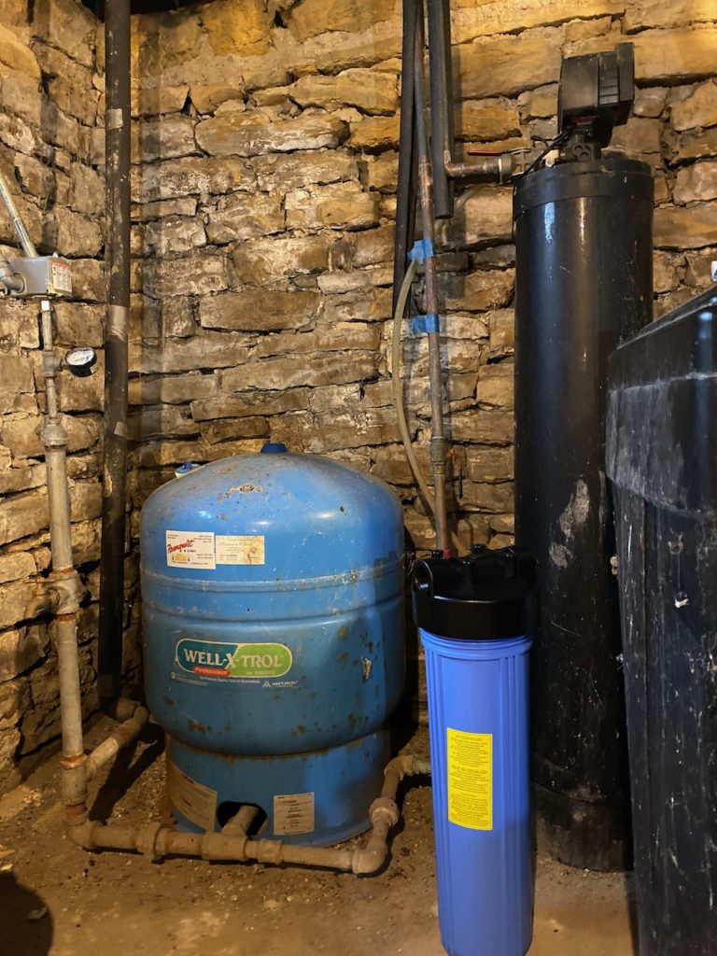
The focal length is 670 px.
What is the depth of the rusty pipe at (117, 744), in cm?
193.8
